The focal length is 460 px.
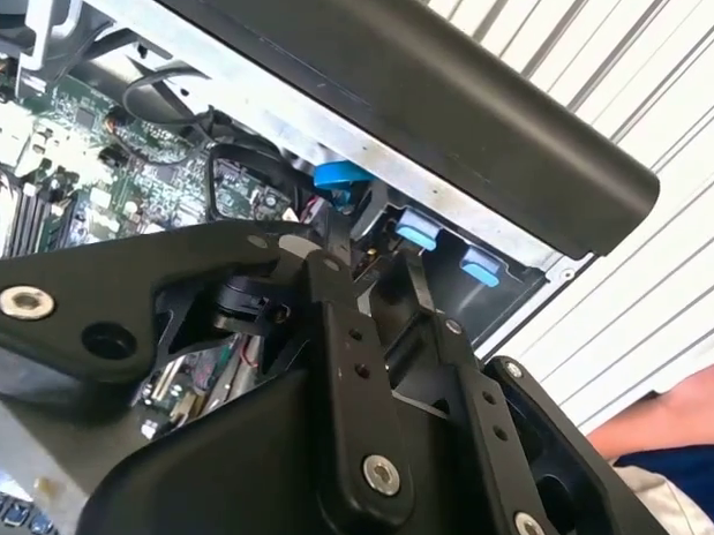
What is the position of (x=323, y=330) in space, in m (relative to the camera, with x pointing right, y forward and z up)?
(-0.007, 0.090, -0.012)

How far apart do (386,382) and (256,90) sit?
101mm

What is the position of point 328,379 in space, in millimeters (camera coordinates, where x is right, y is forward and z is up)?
(-5, 79, -19)

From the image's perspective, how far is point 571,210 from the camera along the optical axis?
15.6 centimetres

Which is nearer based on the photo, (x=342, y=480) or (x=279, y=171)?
(x=342, y=480)

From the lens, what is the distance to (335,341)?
0.09 m

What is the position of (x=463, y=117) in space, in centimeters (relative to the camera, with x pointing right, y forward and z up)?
(3.3, 14.2, 4.7)

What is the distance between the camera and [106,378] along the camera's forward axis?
62 mm

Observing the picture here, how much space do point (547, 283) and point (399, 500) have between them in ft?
0.43

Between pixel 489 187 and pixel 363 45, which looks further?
pixel 489 187

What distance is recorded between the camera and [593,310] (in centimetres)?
38.4

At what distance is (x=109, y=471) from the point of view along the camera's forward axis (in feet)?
0.20

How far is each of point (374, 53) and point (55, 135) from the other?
278mm

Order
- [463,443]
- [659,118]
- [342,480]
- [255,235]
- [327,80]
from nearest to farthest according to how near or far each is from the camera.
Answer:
[342,480], [463,443], [255,235], [327,80], [659,118]

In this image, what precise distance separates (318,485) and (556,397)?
17.25 inches

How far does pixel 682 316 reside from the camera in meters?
0.38

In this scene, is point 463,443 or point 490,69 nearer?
point 463,443

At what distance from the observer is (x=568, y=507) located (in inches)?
3.55

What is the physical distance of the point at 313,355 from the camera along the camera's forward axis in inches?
3.54

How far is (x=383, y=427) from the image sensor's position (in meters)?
0.07

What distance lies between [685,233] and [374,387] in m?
0.36

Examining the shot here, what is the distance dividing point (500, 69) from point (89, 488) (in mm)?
146

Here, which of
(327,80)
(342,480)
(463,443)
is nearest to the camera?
(342,480)
